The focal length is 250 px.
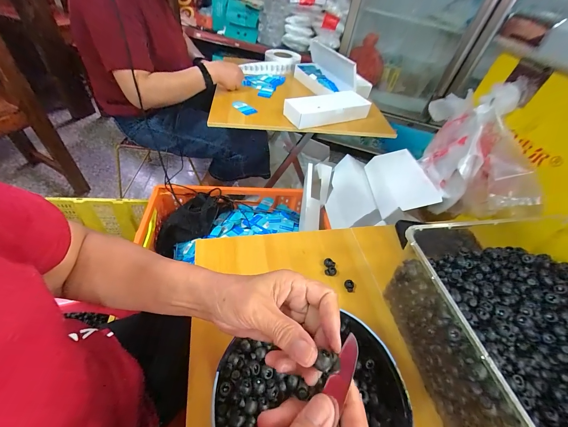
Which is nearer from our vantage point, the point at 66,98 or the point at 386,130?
the point at 386,130

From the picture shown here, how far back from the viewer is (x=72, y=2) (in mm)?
618

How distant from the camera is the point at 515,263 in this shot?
364 millimetres

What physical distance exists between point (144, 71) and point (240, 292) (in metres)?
0.73

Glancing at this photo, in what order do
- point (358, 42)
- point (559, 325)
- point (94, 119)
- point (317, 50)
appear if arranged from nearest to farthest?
1. point (559, 325)
2. point (317, 50)
3. point (358, 42)
4. point (94, 119)

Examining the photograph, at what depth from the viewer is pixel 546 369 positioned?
0.30m

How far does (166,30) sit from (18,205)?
84.0cm

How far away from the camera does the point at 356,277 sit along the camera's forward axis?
0.42 meters

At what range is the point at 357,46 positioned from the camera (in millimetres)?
1364

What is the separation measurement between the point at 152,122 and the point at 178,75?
18.0 cm

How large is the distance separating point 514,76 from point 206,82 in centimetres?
77.6

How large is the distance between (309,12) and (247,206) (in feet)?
3.68

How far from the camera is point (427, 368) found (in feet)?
1.00

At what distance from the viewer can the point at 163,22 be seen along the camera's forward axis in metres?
0.80

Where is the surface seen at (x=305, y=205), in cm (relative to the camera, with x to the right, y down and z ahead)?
(7.2, -2.8, 83.8)

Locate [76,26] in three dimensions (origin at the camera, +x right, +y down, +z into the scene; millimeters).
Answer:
(-556, -498, 657)

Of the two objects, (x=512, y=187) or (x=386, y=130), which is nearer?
(x=512, y=187)

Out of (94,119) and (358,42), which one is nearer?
(358,42)

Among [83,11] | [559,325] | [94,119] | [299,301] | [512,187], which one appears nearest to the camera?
[299,301]

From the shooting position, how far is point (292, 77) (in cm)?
100.0

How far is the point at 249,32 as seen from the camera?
4.709 feet

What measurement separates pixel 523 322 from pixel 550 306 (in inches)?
2.46

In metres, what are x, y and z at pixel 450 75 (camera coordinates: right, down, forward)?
(0.852, -0.701, 1.254)
